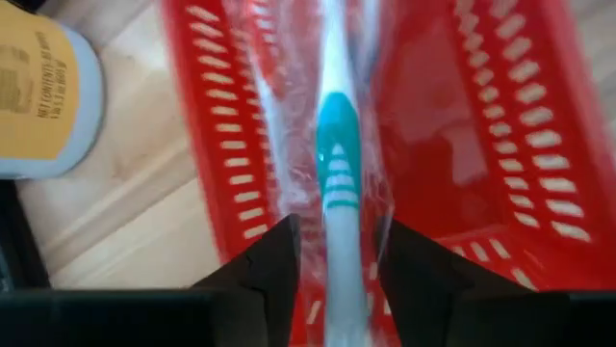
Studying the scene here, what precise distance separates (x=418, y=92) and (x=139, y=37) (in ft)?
0.578

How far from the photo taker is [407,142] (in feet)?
0.471

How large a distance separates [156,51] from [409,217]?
17.9 cm

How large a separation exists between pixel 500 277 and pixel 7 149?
9.37 inches

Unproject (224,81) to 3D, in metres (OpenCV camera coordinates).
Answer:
(-0.037, -0.041, 0.133)

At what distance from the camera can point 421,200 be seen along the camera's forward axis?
0.465 ft

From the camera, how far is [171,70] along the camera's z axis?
0.189m

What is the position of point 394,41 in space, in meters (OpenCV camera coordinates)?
(0.039, -0.063, 0.145)

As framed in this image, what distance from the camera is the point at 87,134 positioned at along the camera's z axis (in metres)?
0.199

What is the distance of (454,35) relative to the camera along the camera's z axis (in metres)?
0.136

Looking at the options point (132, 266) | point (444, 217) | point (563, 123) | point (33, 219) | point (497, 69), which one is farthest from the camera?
point (33, 219)

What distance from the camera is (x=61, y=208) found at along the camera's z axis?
0.216 m

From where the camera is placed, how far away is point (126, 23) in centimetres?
20.1

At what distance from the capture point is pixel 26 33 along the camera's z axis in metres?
0.170

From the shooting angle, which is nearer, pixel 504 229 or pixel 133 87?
pixel 504 229

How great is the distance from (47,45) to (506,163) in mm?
246

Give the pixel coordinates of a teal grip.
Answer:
(336, 165)

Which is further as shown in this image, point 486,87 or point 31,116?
point 31,116

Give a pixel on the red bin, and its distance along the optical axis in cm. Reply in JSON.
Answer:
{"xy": [443, 125], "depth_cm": 13.8}
